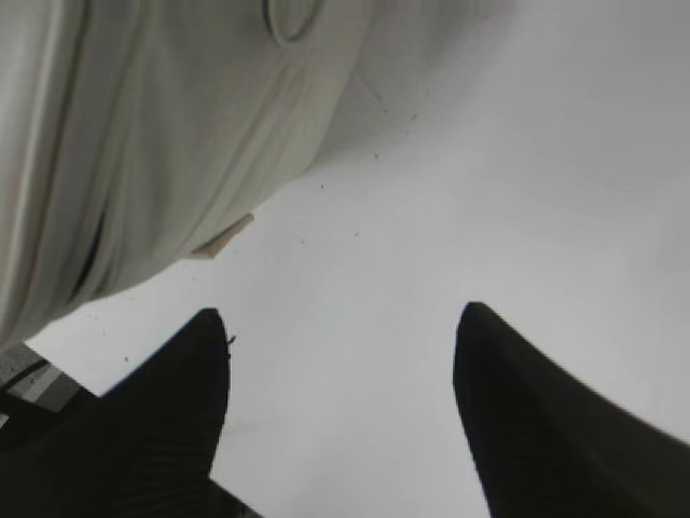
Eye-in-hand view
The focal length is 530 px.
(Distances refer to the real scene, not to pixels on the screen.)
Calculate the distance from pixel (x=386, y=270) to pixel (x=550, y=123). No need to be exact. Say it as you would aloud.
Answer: Nine centimetres
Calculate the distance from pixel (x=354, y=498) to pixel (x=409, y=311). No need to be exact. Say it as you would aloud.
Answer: Eleven centimetres
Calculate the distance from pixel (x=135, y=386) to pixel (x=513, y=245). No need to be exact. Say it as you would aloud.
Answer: Sixteen centimetres
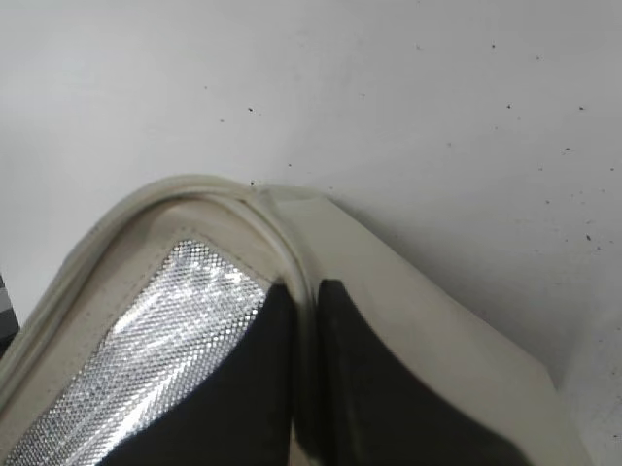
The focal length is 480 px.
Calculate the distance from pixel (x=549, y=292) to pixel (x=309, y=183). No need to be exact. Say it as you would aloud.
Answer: Thirteen centimetres
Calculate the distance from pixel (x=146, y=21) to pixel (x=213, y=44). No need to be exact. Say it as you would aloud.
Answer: Five centimetres
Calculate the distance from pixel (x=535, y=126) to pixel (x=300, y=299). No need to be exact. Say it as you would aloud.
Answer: Seventeen centimetres
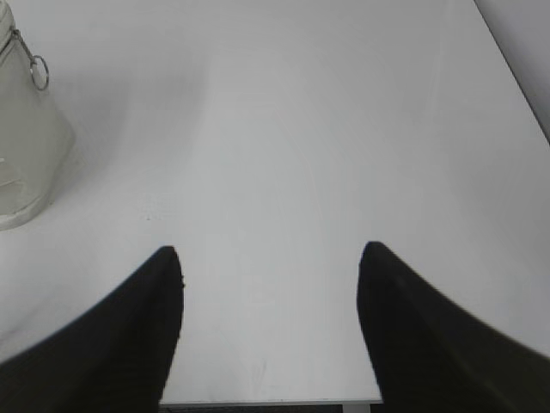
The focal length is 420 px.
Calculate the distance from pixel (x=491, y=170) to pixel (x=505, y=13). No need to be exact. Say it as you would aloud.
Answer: Twenty-six centimetres
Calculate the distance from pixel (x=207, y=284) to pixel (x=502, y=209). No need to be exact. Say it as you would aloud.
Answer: Twenty-seven centimetres
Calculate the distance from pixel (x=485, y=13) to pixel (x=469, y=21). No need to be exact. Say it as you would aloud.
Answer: Five centimetres
